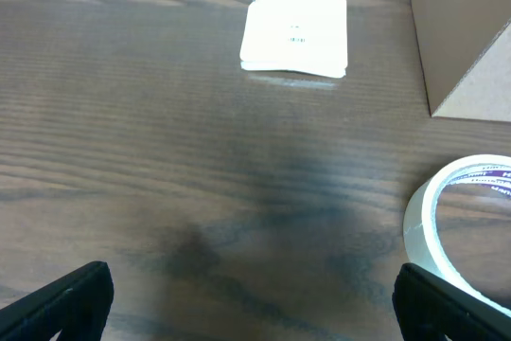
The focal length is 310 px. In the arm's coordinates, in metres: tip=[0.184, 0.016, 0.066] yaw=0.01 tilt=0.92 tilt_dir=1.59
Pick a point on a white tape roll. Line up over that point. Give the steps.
White tape roll: at (503, 173)
Spot straight below the gripper: (251, 299)
Offset right in the image ~ 0.145 m
Offset up in the image ~ 0.065 m
Image right, in the arm's axes = (cos(yaw), sin(yaw)) = (cos(0.01), sin(0.01)) = (1.000, 0.010)
Image up, in the arm's axes = (-sin(yaw), cos(yaw)) = (-0.010, 1.000)
Move = offset right * image right + offset up * image up = 0.145 * (1.000, 0.010) + 0.065 * (-0.010, 1.000) = (0.144, 0.066) m
Target = tip + move = (0.184, 0.016) + (0.144, 0.066) = (0.328, 0.082) m
Distance to move = sqrt(0.144**2 + 0.066**2) = 0.158 m
Lined up before the move (within 0.02 m)? 0.158 >= 0.02, so no
